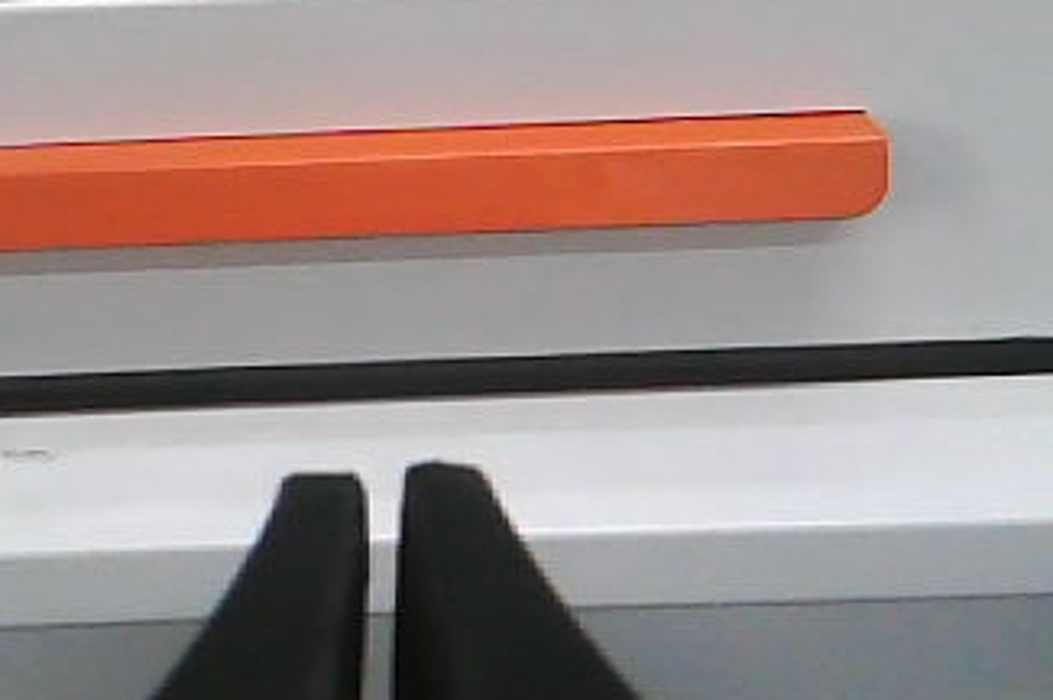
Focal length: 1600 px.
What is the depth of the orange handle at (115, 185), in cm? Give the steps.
Physical span ≈ 2.8 cm
Edges: (113, 142), (118, 246)
Span in pixels = √((118 - 113)² + (246 - 142)²) = 104 px
Depth = focal length · physical span / span in pixels = 1600 · 2.8 / 104 = 43.1 cm
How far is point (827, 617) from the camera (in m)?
0.391
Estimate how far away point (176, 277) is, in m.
0.432
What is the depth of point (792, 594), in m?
0.389
